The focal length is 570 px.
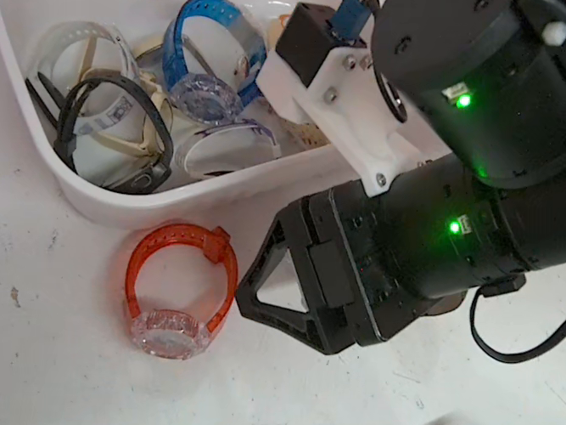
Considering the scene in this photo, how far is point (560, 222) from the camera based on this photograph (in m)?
0.20

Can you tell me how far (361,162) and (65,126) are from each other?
0.20 metres

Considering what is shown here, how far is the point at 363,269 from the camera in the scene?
242 mm

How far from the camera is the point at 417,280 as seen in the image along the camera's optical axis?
0.24m

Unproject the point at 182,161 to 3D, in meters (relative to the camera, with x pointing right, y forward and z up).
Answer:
(-0.063, 0.382, 0.030)

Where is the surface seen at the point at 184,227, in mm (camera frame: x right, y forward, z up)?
(-59, 362, -10)

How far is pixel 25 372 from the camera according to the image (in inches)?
12.24

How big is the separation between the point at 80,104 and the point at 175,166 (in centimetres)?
6.5

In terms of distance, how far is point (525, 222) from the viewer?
0.683 ft

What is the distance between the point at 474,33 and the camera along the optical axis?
6.06 inches

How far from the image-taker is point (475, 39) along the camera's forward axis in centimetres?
15.3

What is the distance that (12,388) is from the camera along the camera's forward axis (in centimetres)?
30.6

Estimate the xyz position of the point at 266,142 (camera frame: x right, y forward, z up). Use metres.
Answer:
(-0.008, 0.392, 0.043)

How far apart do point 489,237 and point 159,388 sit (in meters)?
0.20

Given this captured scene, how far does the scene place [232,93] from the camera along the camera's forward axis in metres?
0.40

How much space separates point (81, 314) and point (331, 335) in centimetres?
15.4
